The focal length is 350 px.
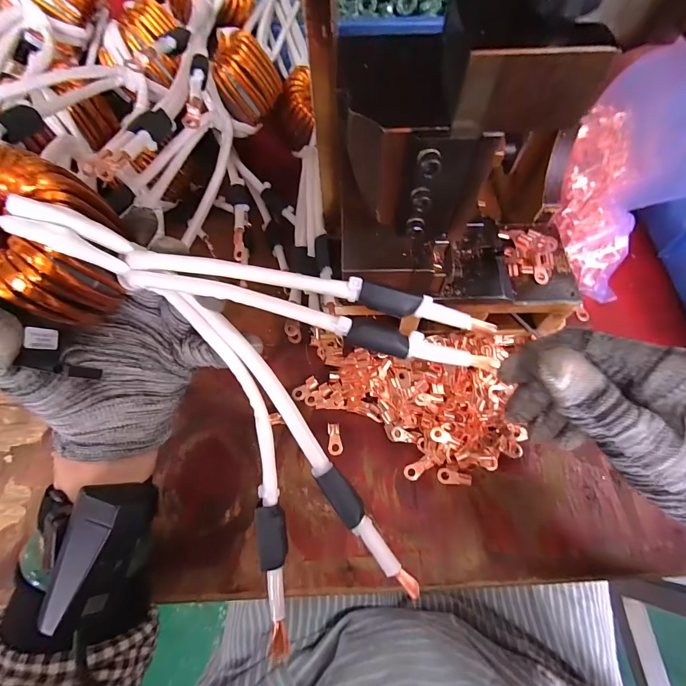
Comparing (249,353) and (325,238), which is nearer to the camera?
(249,353)

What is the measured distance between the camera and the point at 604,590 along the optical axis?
41.7 centimetres

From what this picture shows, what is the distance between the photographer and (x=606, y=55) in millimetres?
124

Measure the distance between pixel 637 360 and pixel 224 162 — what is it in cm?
35.4

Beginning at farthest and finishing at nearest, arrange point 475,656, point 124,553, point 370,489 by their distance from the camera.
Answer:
point 475,656
point 370,489
point 124,553

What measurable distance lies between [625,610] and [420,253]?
795mm

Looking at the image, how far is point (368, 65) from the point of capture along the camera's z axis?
0.17 meters

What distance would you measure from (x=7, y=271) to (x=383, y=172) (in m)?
0.17

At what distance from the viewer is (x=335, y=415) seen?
0.970ft

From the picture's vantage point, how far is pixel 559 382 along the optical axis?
0.15 meters

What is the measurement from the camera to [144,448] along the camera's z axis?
0.737ft

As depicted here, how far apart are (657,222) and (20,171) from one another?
1.650 ft

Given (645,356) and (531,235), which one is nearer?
(645,356)

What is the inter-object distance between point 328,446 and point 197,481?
0.362 feet

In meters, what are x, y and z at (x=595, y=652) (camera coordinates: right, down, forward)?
(0.264, 0.323, 0.362)

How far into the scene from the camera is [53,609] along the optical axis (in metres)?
0.17

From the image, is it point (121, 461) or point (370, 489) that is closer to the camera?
point (121, 461)

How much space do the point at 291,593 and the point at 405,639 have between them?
0.13 m

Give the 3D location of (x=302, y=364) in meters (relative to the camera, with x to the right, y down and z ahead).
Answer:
(-0.037, 0.020, 0.319)

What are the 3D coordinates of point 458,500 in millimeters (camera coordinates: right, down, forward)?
(89, 122, 267)

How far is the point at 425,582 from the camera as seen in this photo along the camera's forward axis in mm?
246

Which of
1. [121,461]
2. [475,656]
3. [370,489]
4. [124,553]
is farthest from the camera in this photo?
[475,656]

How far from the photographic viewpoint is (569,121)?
146mm
